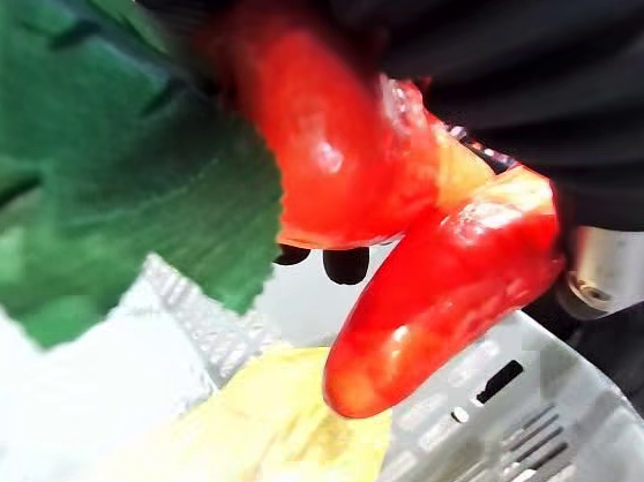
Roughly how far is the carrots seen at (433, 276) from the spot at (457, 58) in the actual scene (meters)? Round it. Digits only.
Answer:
0.06
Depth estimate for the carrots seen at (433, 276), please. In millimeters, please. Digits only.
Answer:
109
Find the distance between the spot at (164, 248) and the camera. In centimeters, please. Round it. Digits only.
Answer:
8
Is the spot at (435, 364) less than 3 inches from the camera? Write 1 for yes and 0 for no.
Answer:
0
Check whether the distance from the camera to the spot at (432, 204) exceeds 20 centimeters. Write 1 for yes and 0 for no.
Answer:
0
